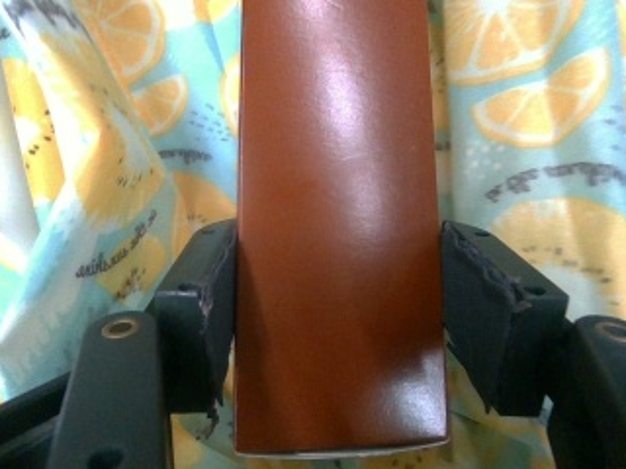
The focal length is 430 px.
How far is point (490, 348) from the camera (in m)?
0.073
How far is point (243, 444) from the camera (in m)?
0.077
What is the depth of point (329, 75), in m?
0.092
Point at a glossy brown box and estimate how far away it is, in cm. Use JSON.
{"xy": [339, 382], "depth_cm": 8.0}
